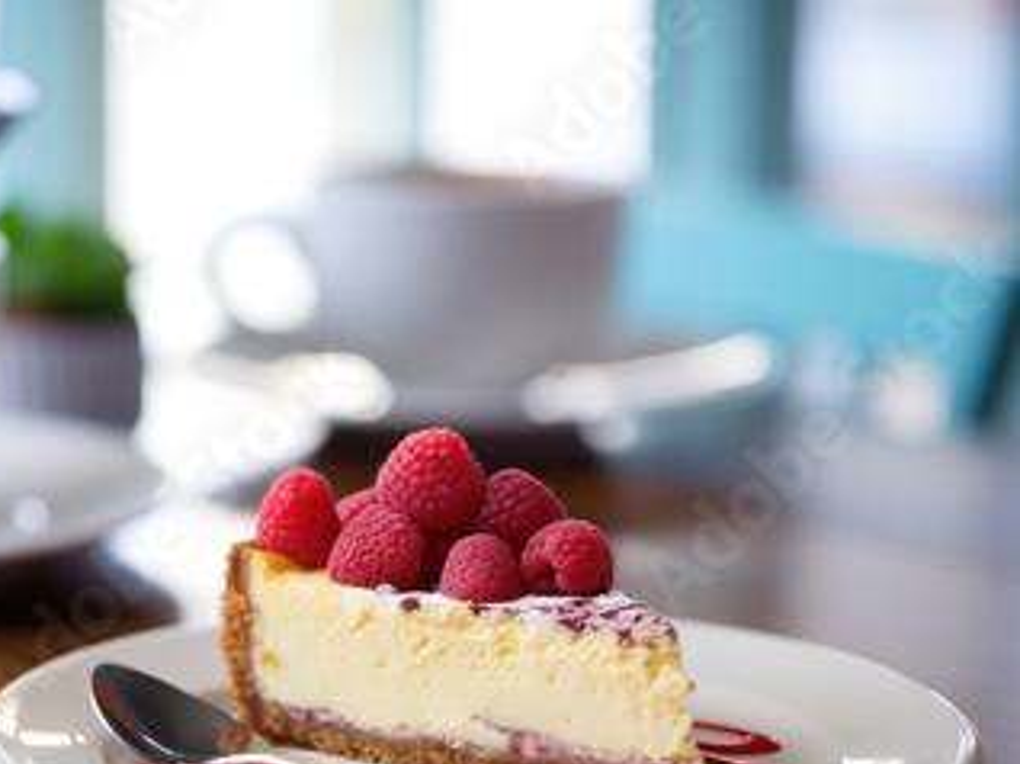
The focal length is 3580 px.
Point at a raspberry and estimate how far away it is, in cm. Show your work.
Pixel: (431, 479)
Edges: (386, 457), (479, 502)
Size in pixels = √((479 − 386)² + (502 − 457)²) = 103 px
Real size ≈ 2.0 cm
Depth = focal length × real size ÷ size in pixels = 3580 × 2.0 ÷ 103 = 69.5 cm
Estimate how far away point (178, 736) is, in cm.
68.6
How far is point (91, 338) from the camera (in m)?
0.992
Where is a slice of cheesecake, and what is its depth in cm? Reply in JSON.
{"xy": [466, 685], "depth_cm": 69.3}
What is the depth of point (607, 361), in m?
1.022
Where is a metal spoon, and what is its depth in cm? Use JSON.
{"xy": [238, 746], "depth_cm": 69.8}
